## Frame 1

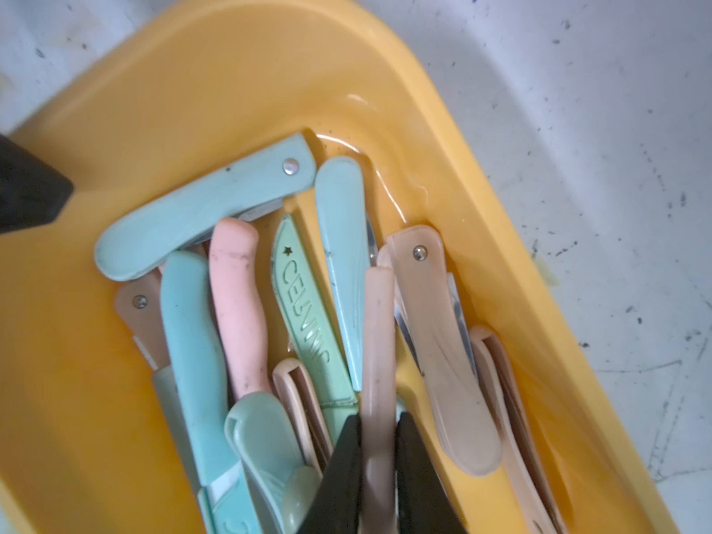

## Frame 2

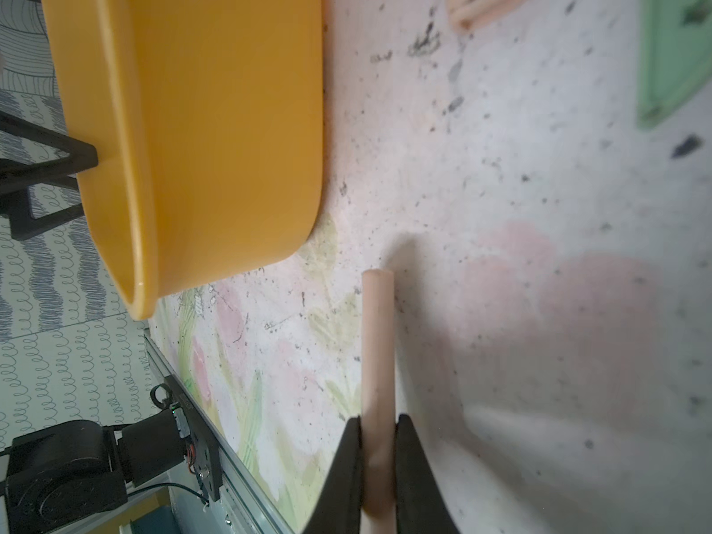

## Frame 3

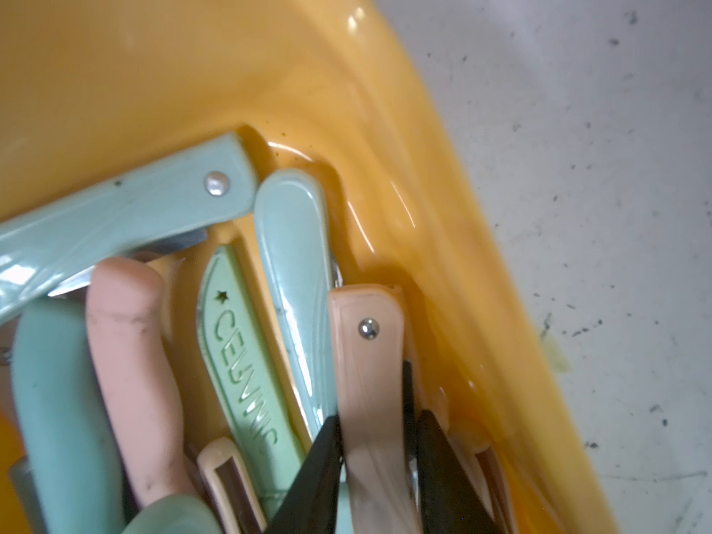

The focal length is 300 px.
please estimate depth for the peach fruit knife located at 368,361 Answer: Approximately 8.5 centimeters.
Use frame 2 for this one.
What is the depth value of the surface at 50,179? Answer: That's 22.0 centimeters.
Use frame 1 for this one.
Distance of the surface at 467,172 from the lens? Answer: I'd estimate 7.0 centimeters.
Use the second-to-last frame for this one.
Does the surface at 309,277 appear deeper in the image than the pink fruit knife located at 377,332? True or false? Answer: True.
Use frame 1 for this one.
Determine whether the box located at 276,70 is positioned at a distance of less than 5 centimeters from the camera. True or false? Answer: False.
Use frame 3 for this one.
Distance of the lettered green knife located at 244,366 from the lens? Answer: Maybe 10.1 centimeters.
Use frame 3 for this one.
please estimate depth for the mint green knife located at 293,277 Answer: Estimated at 9.2 centimeters.
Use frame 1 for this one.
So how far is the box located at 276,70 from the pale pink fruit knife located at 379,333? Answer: Approximately 8.4 centimeters.
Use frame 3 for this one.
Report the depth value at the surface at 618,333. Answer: Estimated at 9.8 centimeters.
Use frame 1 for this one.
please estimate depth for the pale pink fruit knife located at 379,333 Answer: Estimated at 8.9 centimeters.
